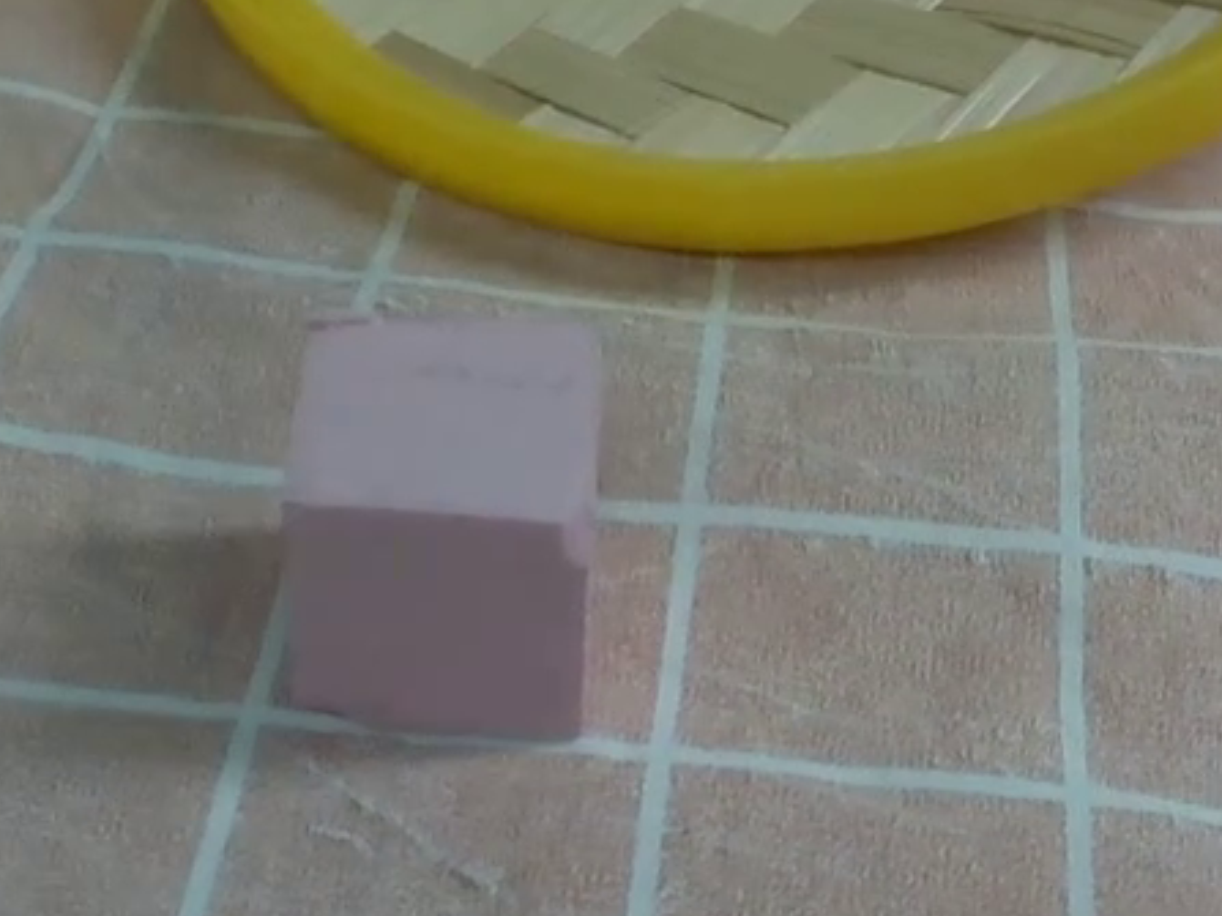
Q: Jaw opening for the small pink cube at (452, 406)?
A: ~3.3 cm
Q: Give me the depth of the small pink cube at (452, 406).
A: ~27.9 cm
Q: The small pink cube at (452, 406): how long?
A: ~4.8 cm
